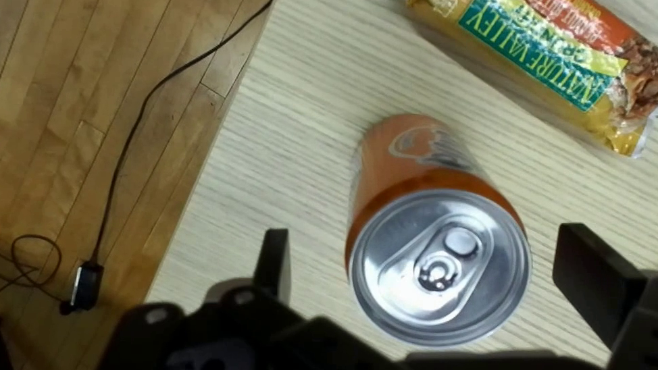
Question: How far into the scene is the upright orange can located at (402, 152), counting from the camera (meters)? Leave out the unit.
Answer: 0.176

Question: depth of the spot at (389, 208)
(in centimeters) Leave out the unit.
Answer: 14.4

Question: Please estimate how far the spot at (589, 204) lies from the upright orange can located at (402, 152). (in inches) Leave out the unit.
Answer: 4.9

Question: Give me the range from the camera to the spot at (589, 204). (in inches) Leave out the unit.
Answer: 9.6

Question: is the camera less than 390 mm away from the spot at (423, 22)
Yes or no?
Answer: yes

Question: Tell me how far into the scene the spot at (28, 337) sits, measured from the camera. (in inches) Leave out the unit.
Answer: 47.2

